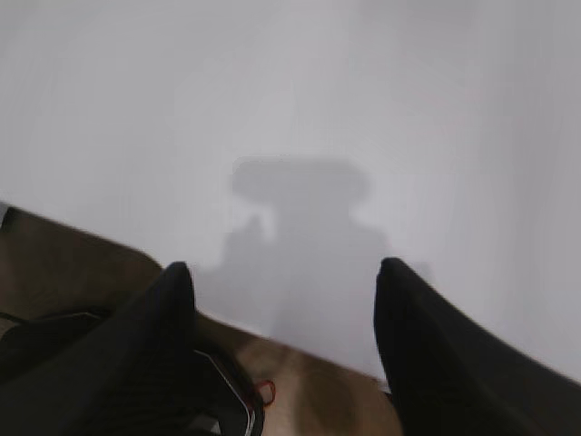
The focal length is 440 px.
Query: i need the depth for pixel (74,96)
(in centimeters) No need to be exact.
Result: Looking through the camera, pixel (74,96) is about 30 cm away.
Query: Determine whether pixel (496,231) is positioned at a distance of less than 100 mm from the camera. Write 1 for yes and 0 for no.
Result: 0
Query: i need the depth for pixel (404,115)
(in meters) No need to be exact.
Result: From the lens, pixel (404,115) is about 0.30 m away.
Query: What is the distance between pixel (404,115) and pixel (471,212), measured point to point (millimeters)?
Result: The distance from pixel (404,115) to pixel (471,212) is 77 mm.
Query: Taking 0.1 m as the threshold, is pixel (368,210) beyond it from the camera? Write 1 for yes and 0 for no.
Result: 1
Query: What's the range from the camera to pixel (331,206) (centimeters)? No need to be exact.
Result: Pixel (331,206) sits 29 cm from the camera.
